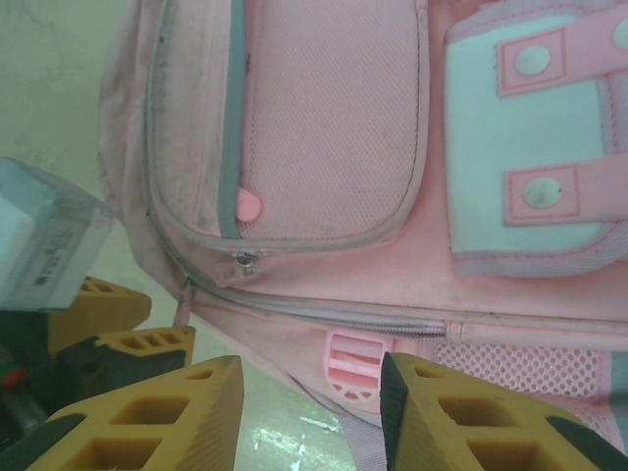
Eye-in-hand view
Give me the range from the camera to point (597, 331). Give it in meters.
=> Its depth is about 0.153 m.
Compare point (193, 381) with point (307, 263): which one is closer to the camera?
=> Point (193, 381), it seems.
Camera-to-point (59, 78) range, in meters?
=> The depth is 0.426 m.
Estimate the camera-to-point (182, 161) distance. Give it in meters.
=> Around 0.216 m.
